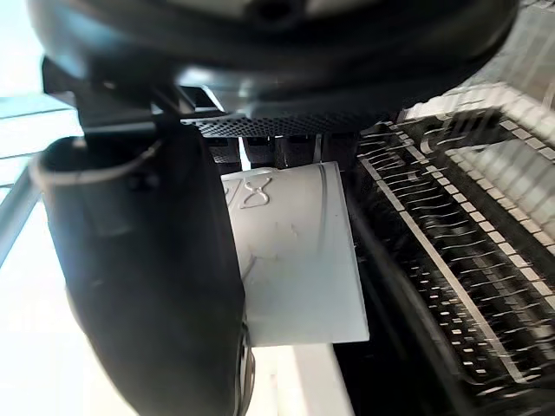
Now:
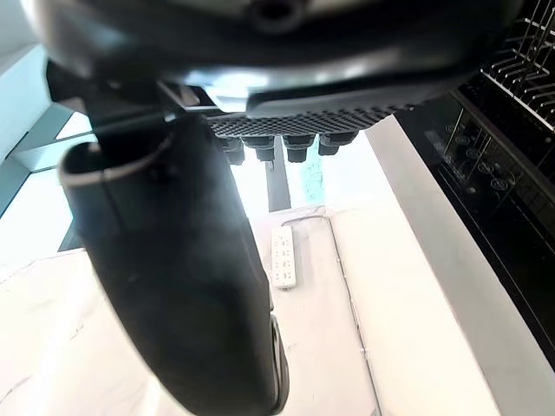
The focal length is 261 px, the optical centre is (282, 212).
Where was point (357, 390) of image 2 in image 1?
out of view
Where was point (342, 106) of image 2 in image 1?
on the gripper
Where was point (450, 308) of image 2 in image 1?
[295, 378]
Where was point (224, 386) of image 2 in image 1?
on the gripper
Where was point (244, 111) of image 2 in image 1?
on the gripper
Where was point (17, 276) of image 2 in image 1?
out of view
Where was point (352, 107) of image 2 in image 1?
on the gripper
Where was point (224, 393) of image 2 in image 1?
on the gripper
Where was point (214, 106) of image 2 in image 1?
on the gripper
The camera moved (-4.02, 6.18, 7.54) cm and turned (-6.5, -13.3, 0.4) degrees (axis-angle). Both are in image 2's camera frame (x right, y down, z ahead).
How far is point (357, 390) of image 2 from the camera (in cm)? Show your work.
Match in image 1: out of view, so can't triangulate
Depth ≈ 60.1 cm
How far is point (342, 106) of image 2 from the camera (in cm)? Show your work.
Match in image 1: it moves with the camera, so can't triangulate
Depth ≈ 6.3 cm
